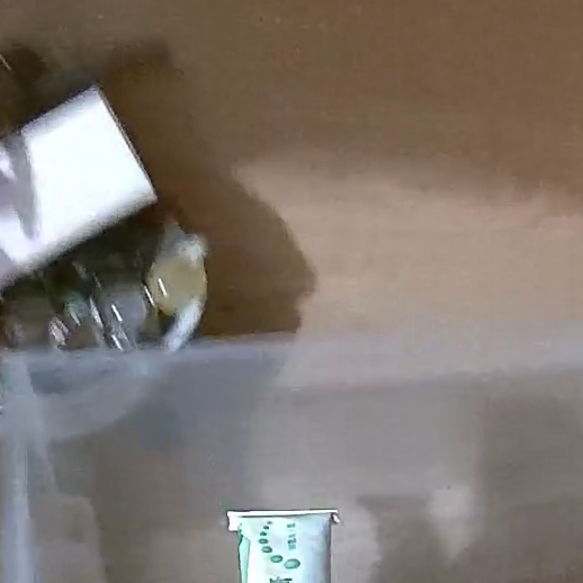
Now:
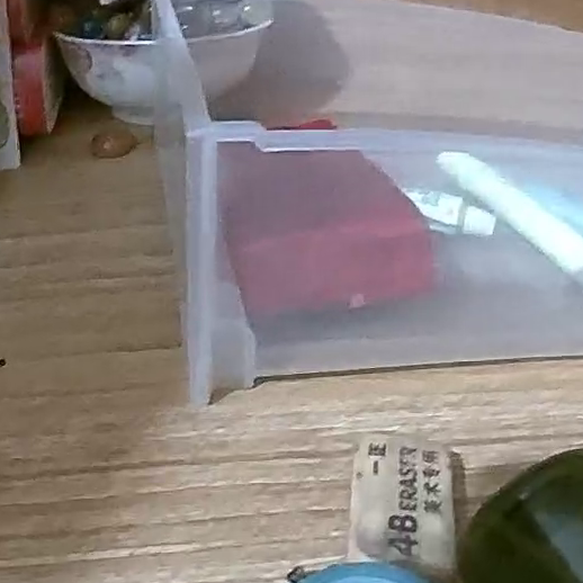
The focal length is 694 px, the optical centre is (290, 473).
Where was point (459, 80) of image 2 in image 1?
[462, 415]
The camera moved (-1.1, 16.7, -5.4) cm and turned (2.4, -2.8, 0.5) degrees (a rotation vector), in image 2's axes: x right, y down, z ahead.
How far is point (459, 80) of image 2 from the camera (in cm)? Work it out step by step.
In image 1: (462, 415)
Lens distortion: too large to triangulate
Depth ≈ 27.0 cm
